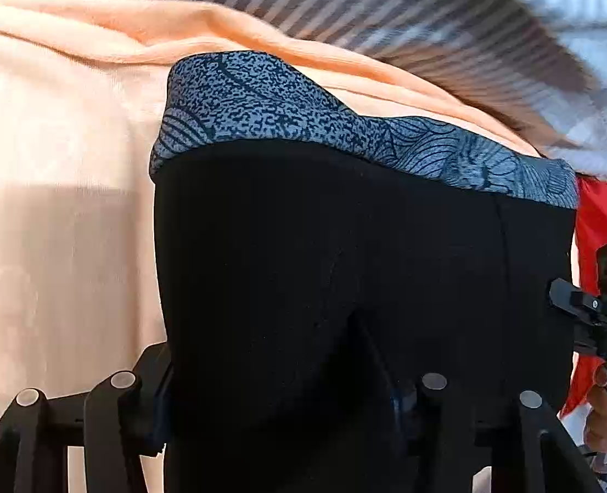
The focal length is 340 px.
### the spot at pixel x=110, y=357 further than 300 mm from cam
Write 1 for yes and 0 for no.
0

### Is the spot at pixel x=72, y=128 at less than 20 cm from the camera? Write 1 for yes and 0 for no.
1

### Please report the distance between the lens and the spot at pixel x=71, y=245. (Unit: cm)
roughly 13.4 cm

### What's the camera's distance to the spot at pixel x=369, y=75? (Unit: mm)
roughly 224 mm

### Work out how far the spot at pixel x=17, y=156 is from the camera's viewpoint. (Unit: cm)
roughly 11.6 cm

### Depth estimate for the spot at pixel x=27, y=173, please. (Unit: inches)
roughly 4.7 in

